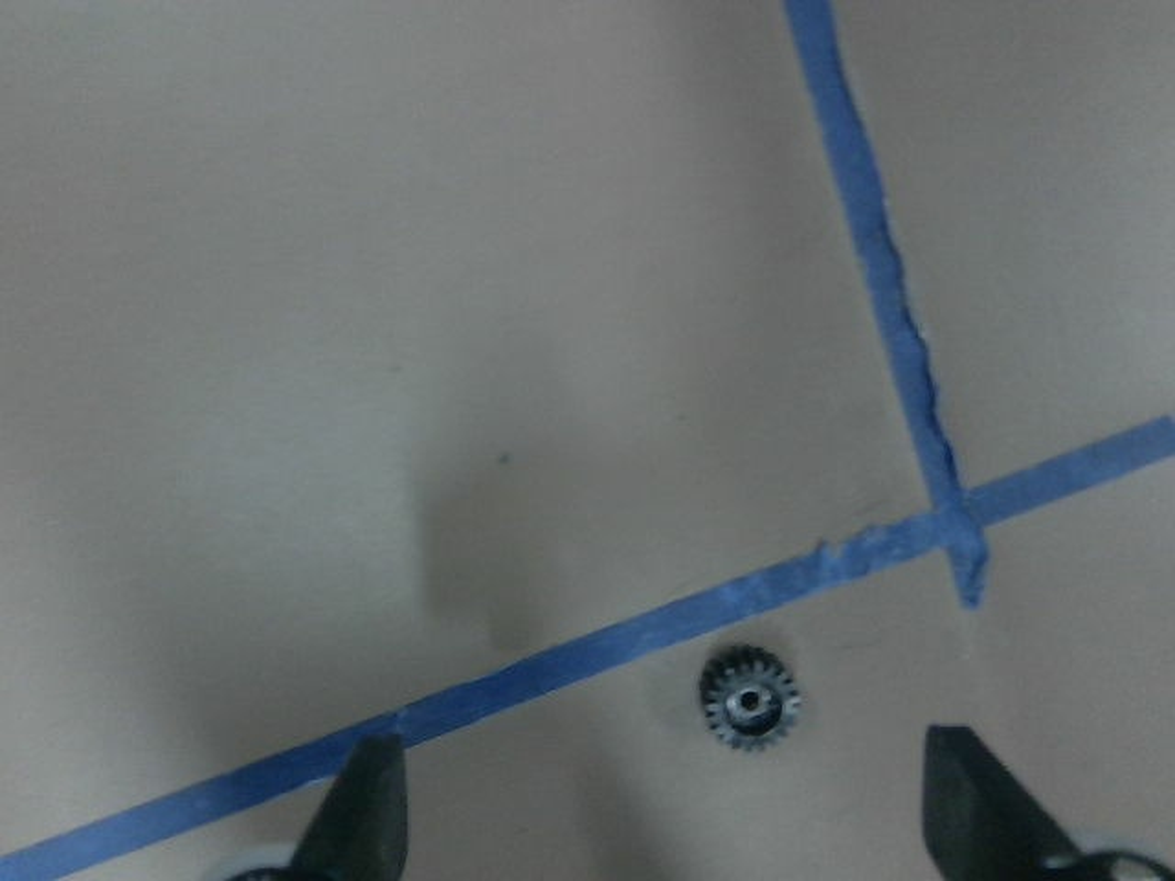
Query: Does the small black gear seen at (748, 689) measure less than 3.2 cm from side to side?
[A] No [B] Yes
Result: B
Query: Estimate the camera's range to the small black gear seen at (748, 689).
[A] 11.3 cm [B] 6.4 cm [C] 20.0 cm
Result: C
